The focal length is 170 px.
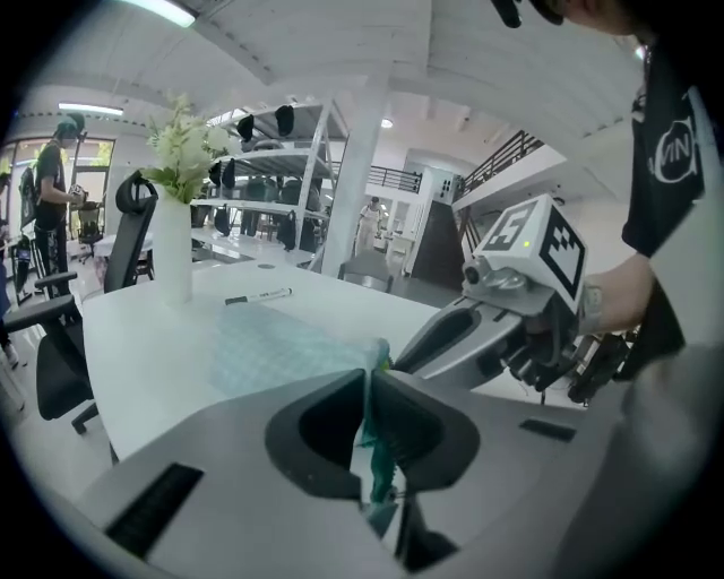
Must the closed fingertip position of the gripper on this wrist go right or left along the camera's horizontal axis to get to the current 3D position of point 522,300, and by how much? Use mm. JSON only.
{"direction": "right", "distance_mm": 103}

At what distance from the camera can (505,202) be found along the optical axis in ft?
11.170

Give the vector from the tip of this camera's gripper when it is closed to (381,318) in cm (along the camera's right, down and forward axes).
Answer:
(3.0, 1.5, 27.3)

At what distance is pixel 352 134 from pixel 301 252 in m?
1.265

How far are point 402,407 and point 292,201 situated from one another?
60.25 inches

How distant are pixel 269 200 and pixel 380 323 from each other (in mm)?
1506

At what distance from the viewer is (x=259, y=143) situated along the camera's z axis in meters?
1.184

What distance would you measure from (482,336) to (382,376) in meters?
0.074

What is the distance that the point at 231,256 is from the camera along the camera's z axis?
6.799ft

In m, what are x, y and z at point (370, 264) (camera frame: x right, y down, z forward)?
(0.054, -0.242, 1.667)

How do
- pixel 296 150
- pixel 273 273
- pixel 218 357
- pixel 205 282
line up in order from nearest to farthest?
pixel 218 357, pixel 205 282, pixel 273 273, pixel 296 150

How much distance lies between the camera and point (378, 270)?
1628 mm

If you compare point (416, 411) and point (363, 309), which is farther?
point (363, 309)

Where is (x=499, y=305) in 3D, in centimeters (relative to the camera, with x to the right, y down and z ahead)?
(10.4, 1.3, 11.2)

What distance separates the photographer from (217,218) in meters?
1.148

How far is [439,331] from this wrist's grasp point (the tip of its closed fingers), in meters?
0.078

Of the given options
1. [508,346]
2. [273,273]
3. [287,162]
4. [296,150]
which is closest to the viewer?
[508,346]

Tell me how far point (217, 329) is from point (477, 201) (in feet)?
19.218

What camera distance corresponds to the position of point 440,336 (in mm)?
152

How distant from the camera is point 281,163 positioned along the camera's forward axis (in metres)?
1.212

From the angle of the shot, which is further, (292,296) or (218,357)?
(292,296)

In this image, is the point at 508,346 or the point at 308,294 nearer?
the point at 508,346

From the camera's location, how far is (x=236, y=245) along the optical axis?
128.4 cm

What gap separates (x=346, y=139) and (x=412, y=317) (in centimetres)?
183.7

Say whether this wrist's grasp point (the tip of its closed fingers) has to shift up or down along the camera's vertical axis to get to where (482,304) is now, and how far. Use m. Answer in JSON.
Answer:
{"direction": "up", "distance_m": 0.039}

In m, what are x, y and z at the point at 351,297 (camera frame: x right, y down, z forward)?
(-0.037, 0.025, 0.453)

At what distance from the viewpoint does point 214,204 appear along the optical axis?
3.926ft
